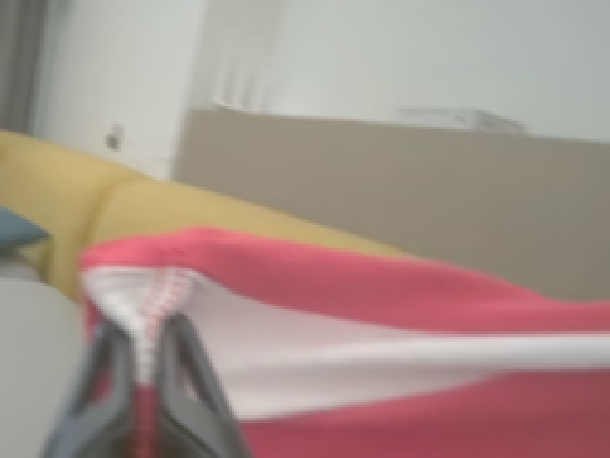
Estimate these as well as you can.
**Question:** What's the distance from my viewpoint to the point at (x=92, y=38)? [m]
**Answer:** 2.49 meters

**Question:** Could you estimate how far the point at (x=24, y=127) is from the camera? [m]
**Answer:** 3.23 meters

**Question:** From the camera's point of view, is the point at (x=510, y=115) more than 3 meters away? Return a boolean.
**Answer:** false

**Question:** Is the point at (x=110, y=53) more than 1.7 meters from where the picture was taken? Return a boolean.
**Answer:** true

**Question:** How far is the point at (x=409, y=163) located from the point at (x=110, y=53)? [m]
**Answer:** 1.64 meters

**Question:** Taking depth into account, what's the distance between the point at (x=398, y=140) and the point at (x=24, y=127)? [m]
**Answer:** 2.83 meters

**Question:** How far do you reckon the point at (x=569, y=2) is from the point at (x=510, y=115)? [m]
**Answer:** 0.22 meters

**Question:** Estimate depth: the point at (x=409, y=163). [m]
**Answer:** 1.12 meters

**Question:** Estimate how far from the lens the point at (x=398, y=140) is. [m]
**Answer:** 1.14 meters

